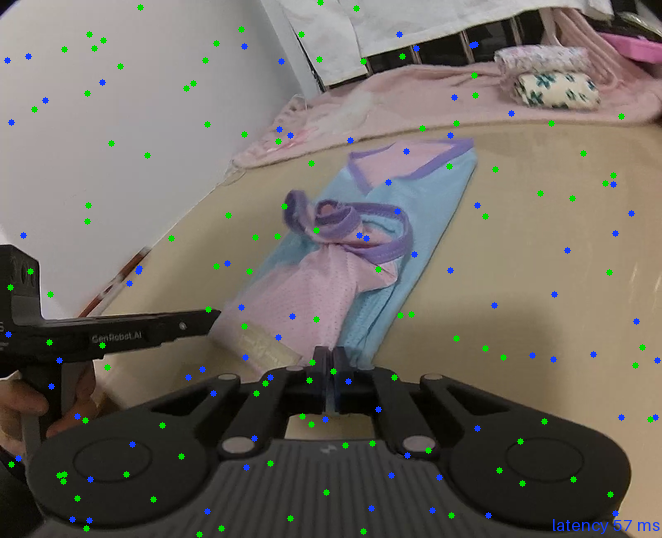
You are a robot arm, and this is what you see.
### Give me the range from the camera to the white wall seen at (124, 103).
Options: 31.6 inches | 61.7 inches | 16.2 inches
16.2 inches

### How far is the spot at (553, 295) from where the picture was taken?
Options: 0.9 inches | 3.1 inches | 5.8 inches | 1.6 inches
5.8 inches

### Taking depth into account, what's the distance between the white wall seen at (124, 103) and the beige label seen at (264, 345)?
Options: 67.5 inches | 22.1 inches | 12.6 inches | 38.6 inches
22.1 inches

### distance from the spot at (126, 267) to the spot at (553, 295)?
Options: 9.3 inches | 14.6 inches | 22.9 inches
22.9 inches

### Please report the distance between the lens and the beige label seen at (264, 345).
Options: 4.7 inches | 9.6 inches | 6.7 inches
6.7 inches

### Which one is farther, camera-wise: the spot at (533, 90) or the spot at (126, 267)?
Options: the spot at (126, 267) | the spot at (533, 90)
the spot at (126, 267)

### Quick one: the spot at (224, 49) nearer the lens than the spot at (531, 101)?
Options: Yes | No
No

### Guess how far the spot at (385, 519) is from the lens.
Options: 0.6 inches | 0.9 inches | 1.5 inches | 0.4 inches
1.5 inches

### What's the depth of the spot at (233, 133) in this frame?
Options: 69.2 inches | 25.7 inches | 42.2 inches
25.7 inches

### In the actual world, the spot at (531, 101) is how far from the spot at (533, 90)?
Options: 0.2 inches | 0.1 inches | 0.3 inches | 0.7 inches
0.7 inches

